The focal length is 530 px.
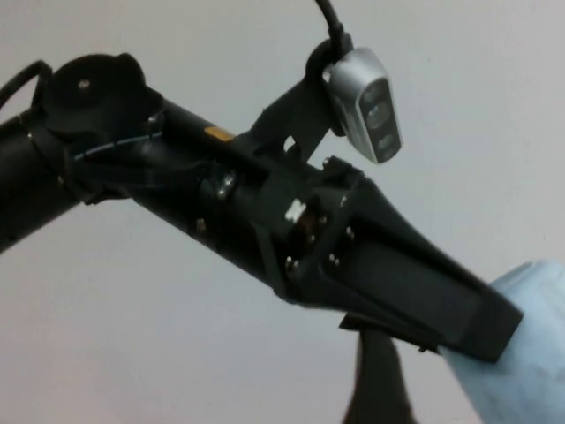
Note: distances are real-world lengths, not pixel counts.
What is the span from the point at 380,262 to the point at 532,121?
0.377 meters

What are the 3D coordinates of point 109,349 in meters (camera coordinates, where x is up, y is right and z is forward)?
(-0.158, -0.200, 0.643)

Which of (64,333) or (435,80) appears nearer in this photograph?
(435,80)

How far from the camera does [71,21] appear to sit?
522 millimetres

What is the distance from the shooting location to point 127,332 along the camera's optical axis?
633 mm

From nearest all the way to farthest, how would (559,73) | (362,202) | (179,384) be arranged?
(362,202) < (559,73) < (179,384)

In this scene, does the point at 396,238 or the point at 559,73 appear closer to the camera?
the point at 396,238

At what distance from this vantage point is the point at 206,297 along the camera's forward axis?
0.607 metres

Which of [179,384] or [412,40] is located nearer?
[412,40]

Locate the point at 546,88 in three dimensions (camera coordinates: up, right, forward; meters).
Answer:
(0.118, 0.248, 0.490)

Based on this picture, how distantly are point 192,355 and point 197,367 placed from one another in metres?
0.016

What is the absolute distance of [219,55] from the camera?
1.681 ft

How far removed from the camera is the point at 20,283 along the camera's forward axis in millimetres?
634

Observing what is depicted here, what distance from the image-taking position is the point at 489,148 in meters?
0.513

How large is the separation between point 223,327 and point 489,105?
366 mm

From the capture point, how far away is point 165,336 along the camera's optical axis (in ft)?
2.059

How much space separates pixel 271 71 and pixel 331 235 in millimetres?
350

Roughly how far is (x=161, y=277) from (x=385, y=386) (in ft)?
1.776

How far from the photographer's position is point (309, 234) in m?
0.197

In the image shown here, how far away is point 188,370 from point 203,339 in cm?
4.6

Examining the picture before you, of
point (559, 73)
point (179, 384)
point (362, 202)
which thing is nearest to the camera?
point (362, 202)

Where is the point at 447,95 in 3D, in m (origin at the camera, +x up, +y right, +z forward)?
(0.115, 0.162, 0.504)

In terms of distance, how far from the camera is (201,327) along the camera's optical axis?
0.618 m
